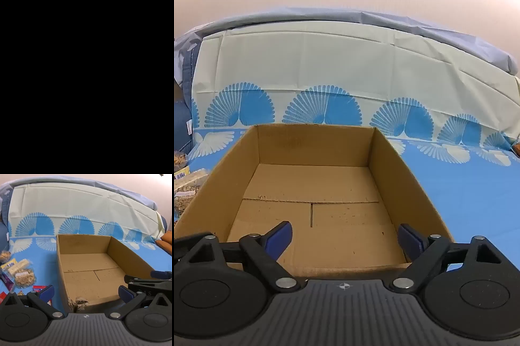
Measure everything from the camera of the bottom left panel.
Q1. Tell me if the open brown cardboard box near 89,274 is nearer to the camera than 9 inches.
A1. no

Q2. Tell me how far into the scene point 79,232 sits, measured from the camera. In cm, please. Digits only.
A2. 69.5

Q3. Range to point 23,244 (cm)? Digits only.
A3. 53.6

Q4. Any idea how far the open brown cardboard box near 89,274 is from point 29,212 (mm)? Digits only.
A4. 546

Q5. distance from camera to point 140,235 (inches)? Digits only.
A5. 36.4

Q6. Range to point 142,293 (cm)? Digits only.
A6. 8.6

